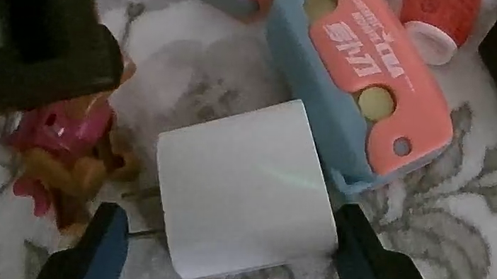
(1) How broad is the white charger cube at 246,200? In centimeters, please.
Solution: 4.0 cm.
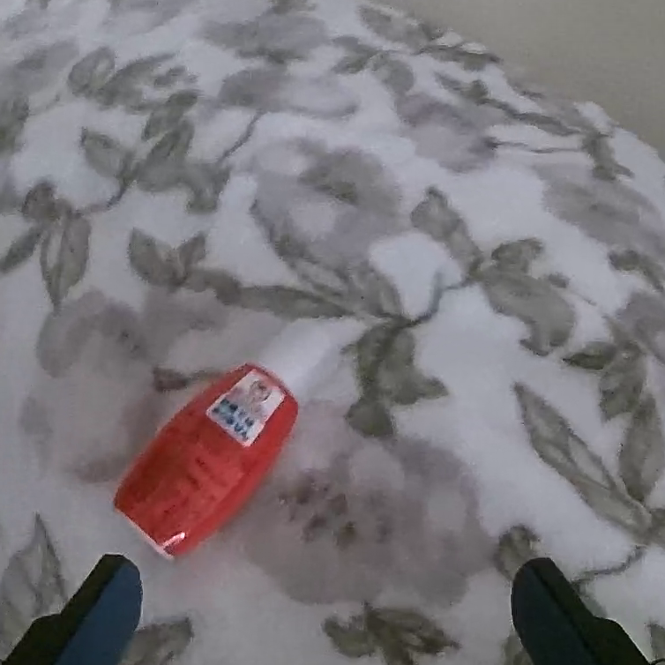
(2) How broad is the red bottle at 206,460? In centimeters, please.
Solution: 2.5 cm.
